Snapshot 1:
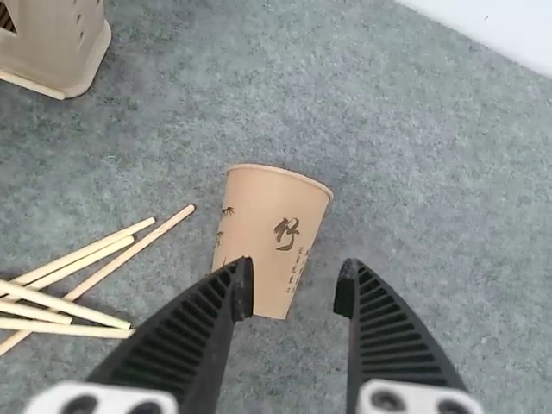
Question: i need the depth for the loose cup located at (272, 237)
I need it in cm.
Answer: 23.7 centimetres

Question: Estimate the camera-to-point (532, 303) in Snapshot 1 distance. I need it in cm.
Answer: 37.8 centimetres

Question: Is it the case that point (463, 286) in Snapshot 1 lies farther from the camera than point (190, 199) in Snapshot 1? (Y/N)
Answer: Y

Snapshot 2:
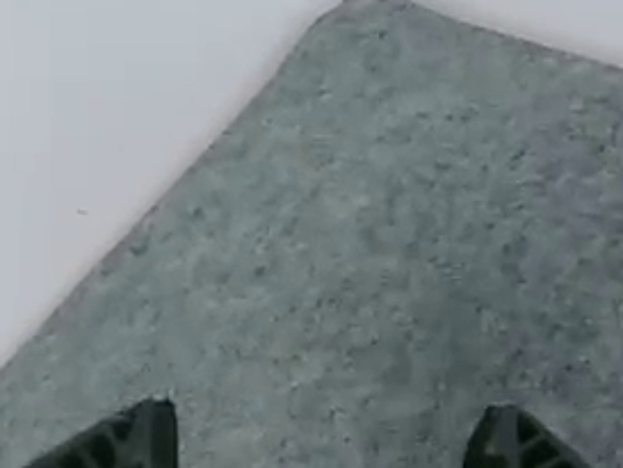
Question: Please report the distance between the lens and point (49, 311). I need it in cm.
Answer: 46.3 centimetres

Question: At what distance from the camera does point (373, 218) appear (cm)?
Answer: 43.6 centimetres

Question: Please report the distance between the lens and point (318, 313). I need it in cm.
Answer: 41.7 centimetres

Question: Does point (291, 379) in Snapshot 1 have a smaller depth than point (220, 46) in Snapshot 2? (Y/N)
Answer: Y

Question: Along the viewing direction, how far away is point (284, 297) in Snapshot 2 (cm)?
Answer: 42.7 centimetres

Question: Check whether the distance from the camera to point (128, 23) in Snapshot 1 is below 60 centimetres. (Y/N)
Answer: Y

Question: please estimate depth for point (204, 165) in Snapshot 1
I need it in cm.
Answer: 29.4 centimetres

